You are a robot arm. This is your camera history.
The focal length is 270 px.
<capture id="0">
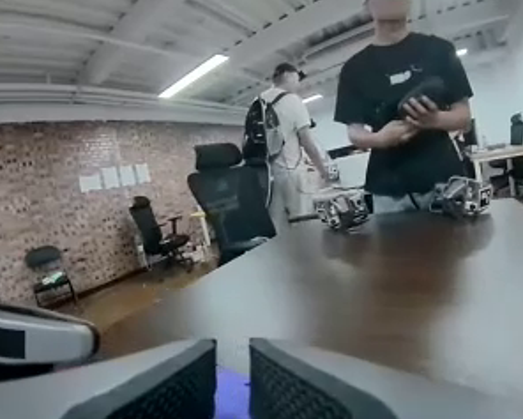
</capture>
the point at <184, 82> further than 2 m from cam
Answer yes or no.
yes
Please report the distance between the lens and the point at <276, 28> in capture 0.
3.16 m from the camera.
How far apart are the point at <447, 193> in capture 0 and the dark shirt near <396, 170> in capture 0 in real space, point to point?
0.30 m
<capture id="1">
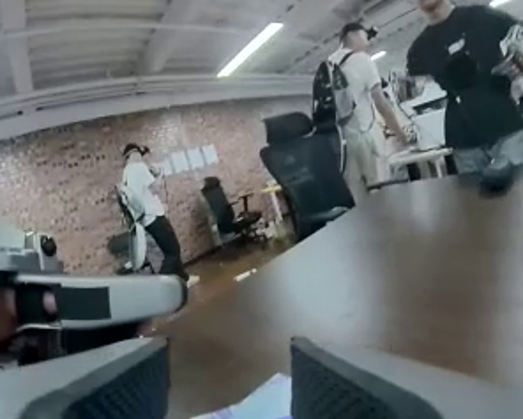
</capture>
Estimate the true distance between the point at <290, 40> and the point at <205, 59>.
It's about 1.37 m.
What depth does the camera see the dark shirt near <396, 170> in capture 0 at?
It's about 0.94 m away.
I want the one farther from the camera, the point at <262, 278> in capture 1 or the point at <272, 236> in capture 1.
I'd go with the point at <272, 236> in capture 1.
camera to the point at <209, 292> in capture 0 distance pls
The point at <209, 292> in capture 0 sits about 0.55 m away.
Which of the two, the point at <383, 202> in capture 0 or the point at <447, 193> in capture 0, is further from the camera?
Farther: the point at <383, 202> in capture 0
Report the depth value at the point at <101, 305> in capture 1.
Estimated at 0.13 m.
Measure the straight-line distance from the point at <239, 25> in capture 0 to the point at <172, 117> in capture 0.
It's about 2.07 m.
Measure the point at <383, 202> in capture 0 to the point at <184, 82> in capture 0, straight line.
It comes to 2.92 m.
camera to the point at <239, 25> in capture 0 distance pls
Approximately 3.05 m.
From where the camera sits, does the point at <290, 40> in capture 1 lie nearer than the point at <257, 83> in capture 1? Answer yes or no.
yes
